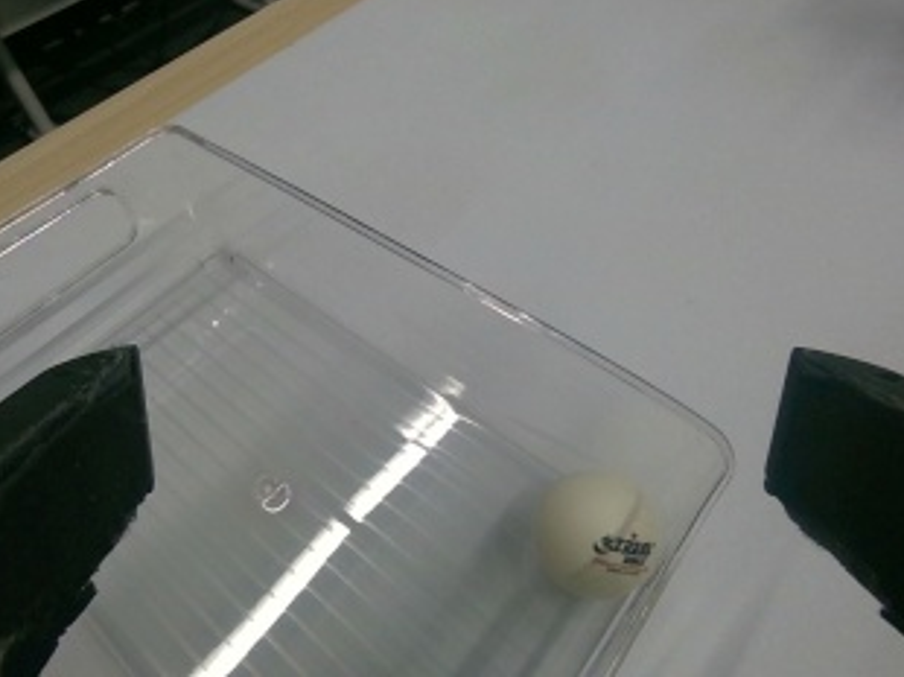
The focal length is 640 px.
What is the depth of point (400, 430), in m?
0.268
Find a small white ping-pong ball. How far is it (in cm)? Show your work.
Pixel: (596, 535)
Endpoints: (597, 474), (597, 596)
Size in pixels = 596 − 474 = 122 px
Physical size ≈ 3.7 cm
Distance = focal length × physical size / size in pixels = 640 × 3.7 / 122 = 19.4 cm
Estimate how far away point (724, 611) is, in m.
0.217
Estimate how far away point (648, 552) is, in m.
0.193
